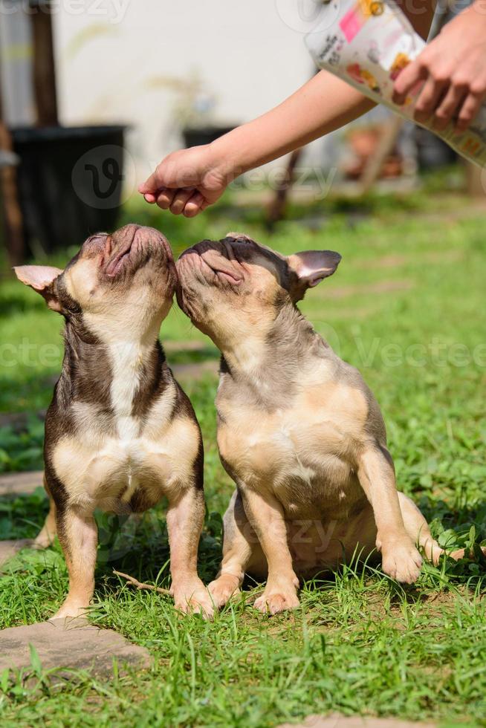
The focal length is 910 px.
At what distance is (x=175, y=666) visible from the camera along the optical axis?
99.6 inches

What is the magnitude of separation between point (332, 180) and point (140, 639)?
14.9m

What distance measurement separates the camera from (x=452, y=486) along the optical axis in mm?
4016

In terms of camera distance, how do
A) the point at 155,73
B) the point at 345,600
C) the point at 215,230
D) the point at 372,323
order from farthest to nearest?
the point at 155,73 > the point at 215,230 > the point at 372,323 > the point at 345,600

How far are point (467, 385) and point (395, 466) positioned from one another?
1.52 meters

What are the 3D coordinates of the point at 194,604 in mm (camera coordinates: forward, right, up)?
(3023, -162, -799)

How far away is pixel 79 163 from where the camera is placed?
10531 millimetres

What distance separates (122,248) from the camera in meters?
3.17

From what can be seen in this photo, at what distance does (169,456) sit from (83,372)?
44 centimetres

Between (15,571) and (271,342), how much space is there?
4.32 ft

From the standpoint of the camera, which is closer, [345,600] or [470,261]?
[345,600]

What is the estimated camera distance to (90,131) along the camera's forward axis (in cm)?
1041

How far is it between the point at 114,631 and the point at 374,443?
1061 mm

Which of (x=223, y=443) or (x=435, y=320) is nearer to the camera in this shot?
(x=223, y=443)

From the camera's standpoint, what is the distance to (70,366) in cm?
327

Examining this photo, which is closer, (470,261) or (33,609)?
(33,609)

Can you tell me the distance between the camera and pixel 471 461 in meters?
4.21

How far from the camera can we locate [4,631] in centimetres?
292

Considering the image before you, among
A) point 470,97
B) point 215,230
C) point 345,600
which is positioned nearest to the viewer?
point 470,97

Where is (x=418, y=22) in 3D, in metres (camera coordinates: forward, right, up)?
(2.67, 0.52, 1.00)

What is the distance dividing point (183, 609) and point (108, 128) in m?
8.49

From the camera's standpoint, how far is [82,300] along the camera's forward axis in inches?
125

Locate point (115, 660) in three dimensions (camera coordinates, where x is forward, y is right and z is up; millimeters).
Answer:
(2619, -367, -855)
